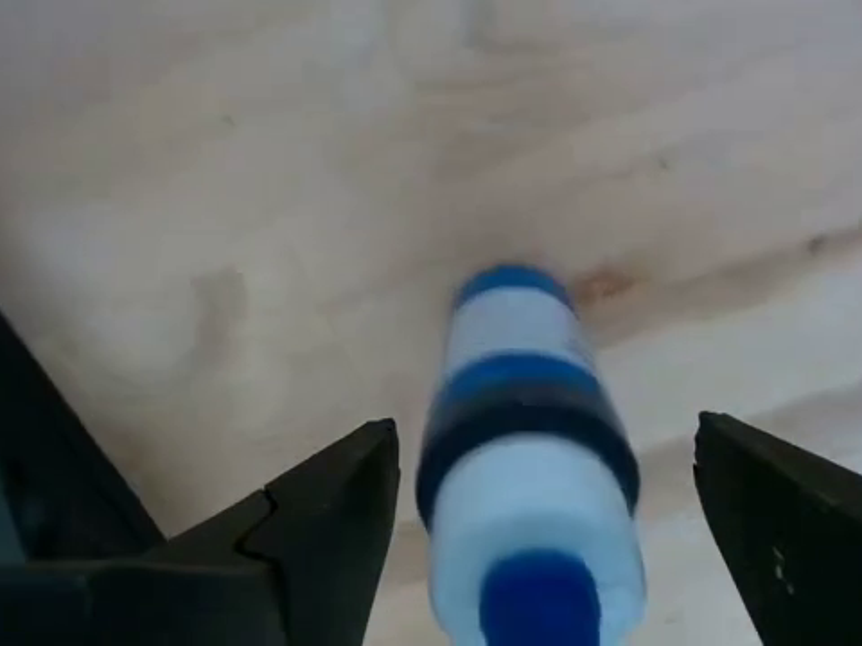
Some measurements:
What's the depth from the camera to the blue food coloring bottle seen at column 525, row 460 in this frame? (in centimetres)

8.4 cm

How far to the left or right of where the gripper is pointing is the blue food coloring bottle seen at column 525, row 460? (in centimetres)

0.5 cm to the left

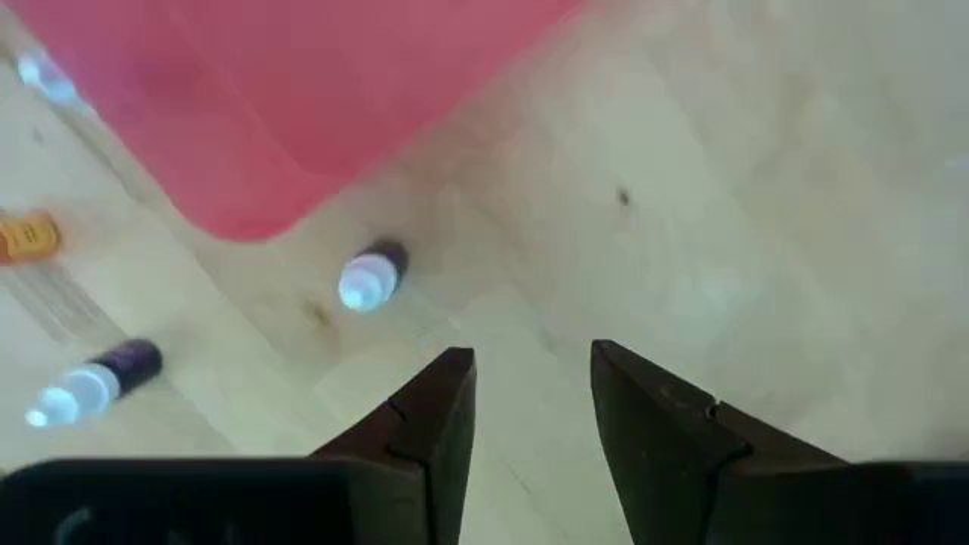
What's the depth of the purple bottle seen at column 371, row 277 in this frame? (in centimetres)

16.0 cm

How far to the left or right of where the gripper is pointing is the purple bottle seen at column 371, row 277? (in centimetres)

4.8 cm to the left

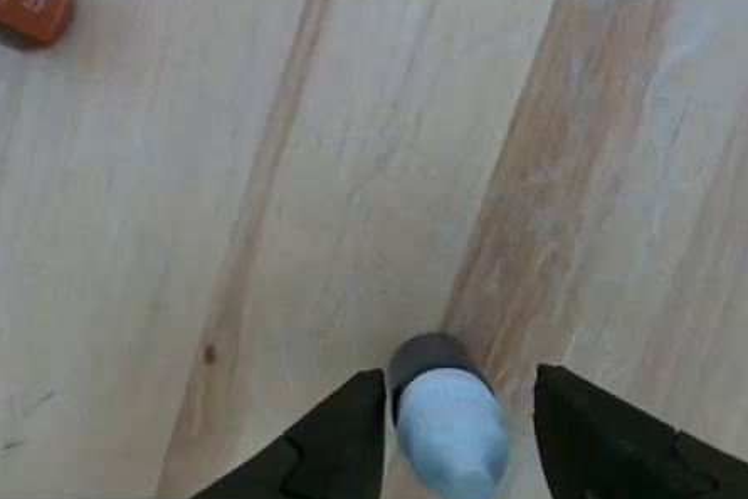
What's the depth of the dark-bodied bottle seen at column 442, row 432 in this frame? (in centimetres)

8.5 cm

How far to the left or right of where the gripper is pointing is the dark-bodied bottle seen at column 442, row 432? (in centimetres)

0.4 cm to the left

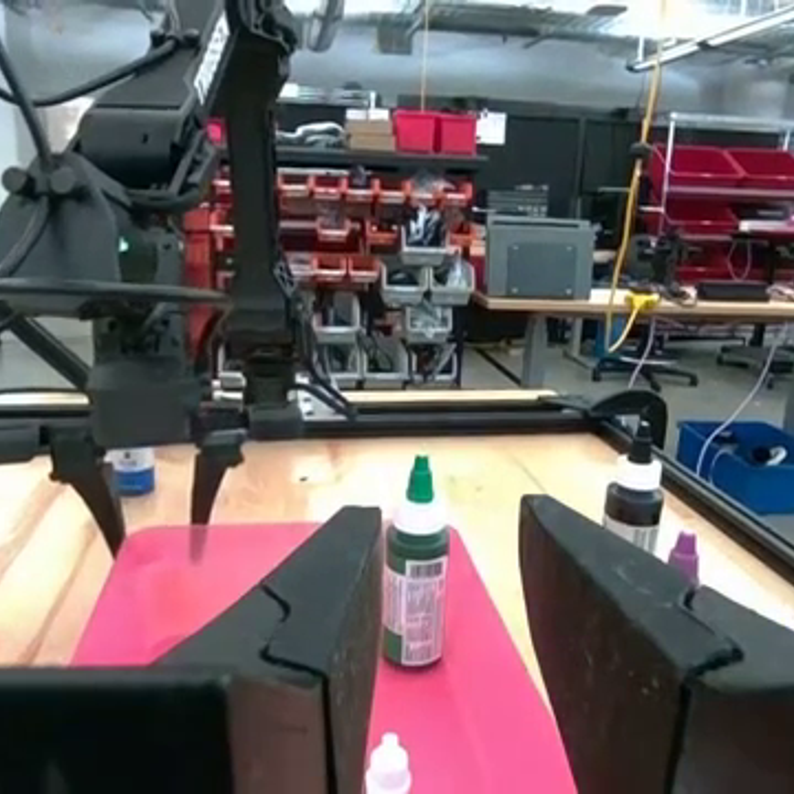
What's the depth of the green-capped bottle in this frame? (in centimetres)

37.4 cm

